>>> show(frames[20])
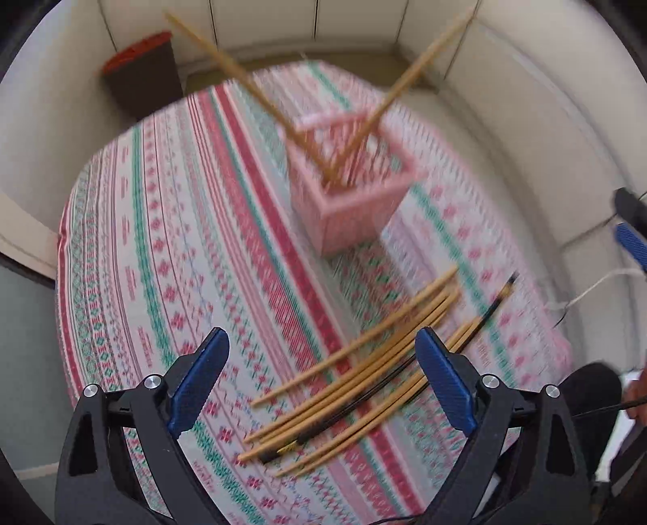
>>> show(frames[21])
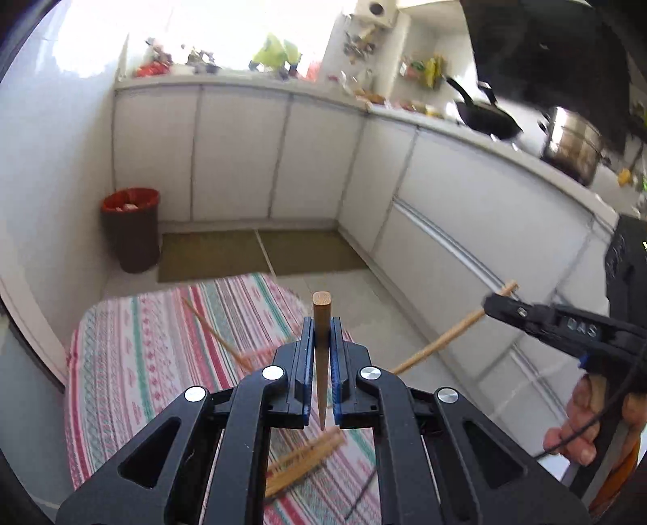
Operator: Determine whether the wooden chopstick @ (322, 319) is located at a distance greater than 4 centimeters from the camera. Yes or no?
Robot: Yes.
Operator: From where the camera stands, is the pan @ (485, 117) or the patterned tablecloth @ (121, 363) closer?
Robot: The patterned tablecloth.
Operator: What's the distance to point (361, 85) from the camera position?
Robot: Approximately 133.7 centimeters.
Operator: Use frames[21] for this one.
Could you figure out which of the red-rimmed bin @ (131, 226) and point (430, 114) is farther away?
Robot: Point (430, 114).
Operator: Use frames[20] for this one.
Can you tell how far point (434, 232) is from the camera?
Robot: Approximately 25.2 centimeters.
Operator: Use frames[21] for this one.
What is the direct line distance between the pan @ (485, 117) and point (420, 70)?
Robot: Approximately 74.6 centimeters.
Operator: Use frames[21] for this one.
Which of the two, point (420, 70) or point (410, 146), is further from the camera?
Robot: Point (420, 70).
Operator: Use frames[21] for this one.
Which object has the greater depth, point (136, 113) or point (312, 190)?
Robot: Point (312, 190).
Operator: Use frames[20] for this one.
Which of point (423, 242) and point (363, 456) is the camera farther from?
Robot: Point (423, 242).
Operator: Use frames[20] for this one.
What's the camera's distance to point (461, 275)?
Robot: Approximately 23.9 centimeters.
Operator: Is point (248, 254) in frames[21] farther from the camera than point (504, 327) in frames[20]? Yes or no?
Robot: Yes.
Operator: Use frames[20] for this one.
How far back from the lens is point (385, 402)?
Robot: Approximately 19.2 centimeters.
